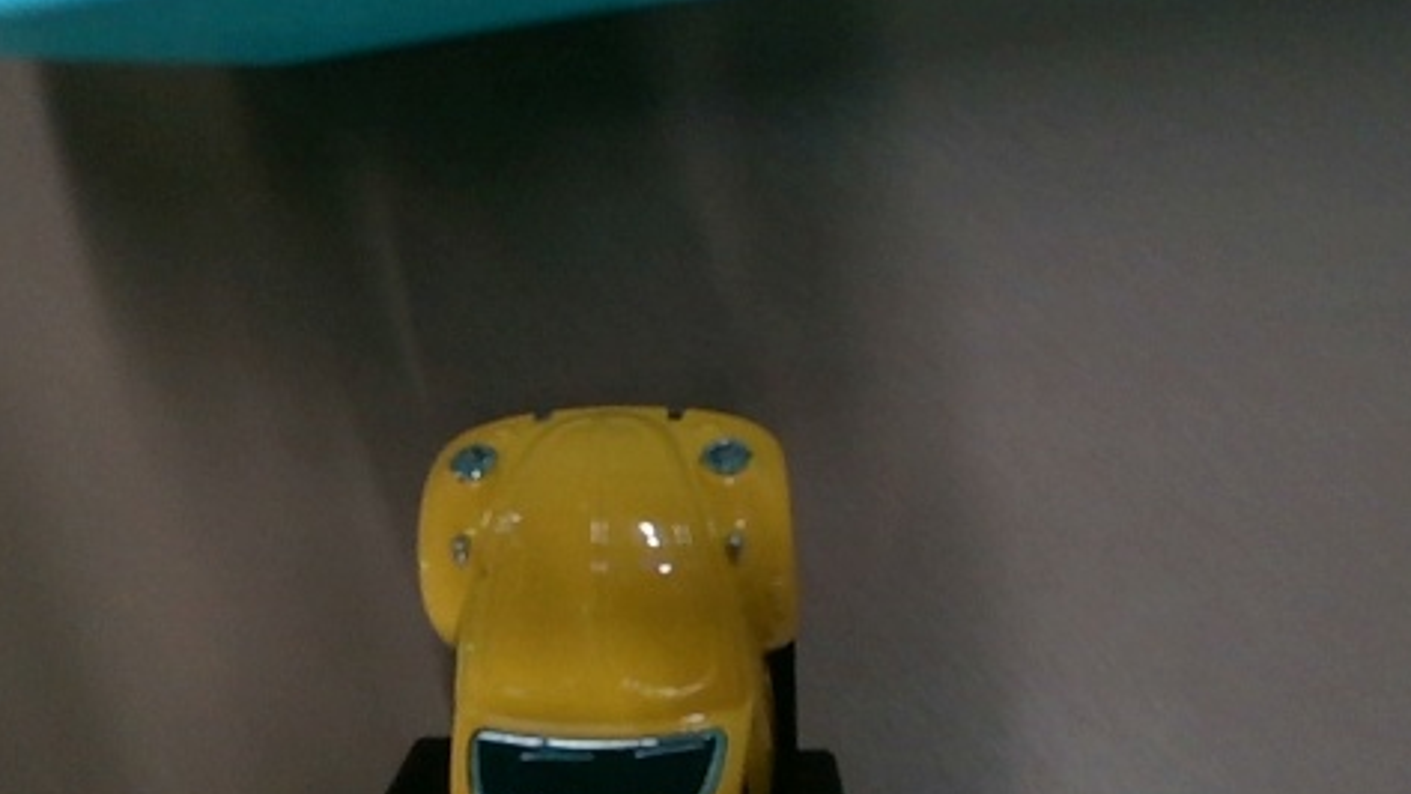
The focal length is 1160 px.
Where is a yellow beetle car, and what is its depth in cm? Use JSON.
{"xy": [610, 589], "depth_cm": 13.7}
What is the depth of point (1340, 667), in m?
0.186
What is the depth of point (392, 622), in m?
0.196
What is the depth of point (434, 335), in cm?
18.5
